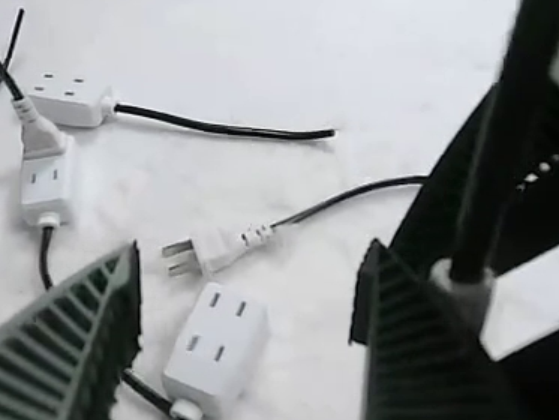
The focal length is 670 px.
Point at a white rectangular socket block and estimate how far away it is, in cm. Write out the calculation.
Location: (221, 341)
Endpoints: (192, 401), (244, 297)
Apparent span = √((244 − 192)² + (401 − 297)²) = 116 px
Actual span ≈ 4.7 cm
Distance from the camera = focal length × actual span / apparent span = 670 × 4.7 / 116 = 27.1 cm
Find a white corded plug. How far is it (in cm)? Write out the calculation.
Location: (212, 249)
Endpoints: (168, 270), (263, 225)
Apparent span = √((263 − 168)² + (270 − 225)²) = 105 px
Actual span ≈ 5.0 cm
Distance from the camera = focal length × actual span / apparent span = 670 × 5.0 / 105 = 31.9 cm
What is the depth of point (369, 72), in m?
0.402
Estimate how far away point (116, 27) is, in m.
0.481
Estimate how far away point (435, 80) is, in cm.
38.9
